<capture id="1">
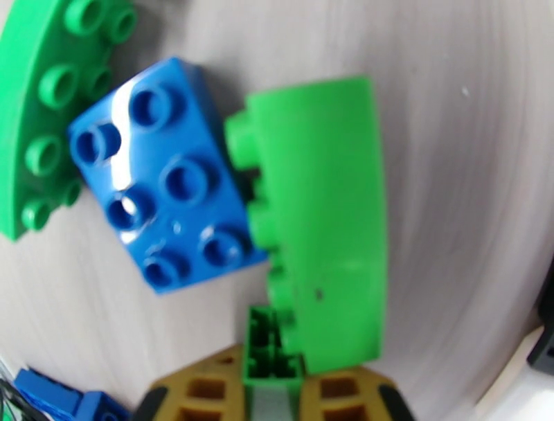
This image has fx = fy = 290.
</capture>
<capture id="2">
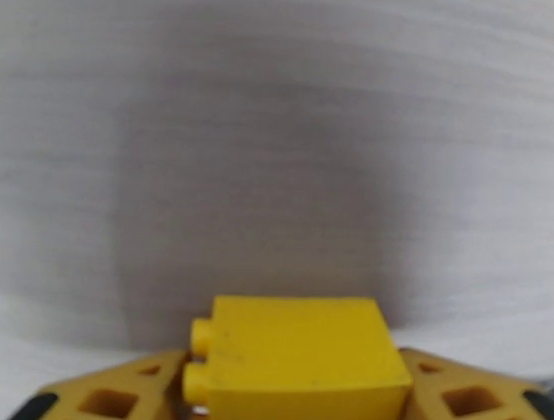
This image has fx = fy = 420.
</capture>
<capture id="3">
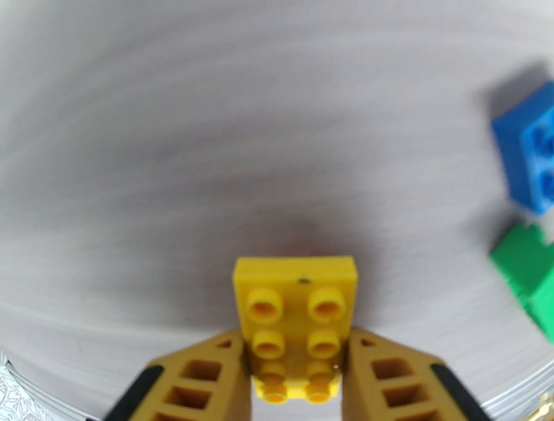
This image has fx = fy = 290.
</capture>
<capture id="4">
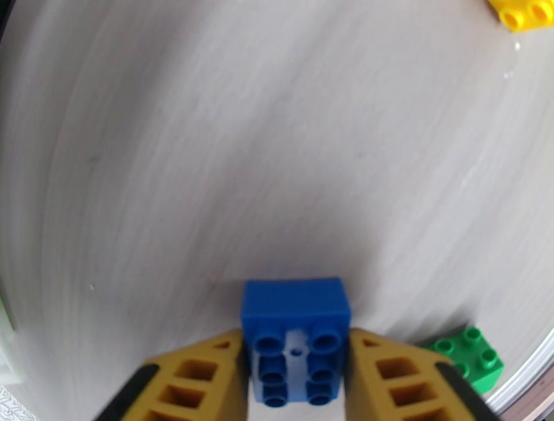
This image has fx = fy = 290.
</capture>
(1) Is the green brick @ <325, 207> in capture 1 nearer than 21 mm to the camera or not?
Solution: No
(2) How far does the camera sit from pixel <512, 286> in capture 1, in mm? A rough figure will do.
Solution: The range from the camera to pixel <512, 286> in capture 1 is 99 mm.
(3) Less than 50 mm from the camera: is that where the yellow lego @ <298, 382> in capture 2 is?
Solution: No
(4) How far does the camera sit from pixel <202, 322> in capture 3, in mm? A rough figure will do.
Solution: Measured from the camera, pixel <202, 322> in capture 3 is 102 mm away.
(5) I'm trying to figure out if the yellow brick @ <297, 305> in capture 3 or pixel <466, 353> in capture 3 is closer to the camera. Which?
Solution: For the yellow brick @ <297, 305> in capture 3 versus pixel <466, 353> in capture 3, closer to the camera is the yellow brick @ <297, 305> in capture 3.
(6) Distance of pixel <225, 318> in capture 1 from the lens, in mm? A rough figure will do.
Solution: In camera coordinates, pixel <225, 318> in capture 1 has a depth of 96 mm.
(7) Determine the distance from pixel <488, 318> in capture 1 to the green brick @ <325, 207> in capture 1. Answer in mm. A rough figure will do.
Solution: The segment joining pixel <488, 318> in capture 1 and the green brick @ <325, 207> in capture 1 has a length of 128 mm.
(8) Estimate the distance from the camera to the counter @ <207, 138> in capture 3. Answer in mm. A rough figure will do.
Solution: From where the picture was taken, the counter @ <207, 138> in capture 3 is about 81 mm away.
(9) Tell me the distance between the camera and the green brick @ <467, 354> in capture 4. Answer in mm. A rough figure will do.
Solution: The estimated depth of the green brick @ <467, 354> in capture 4 from the camera is 94 mm.
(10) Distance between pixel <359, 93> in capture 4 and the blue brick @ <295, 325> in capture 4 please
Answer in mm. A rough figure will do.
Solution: The distance from pixel <359, 93> in capture 4 to the blue brick @ <295, 325> in capture 4 is 68 mm.
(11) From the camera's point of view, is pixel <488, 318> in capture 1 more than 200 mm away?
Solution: No
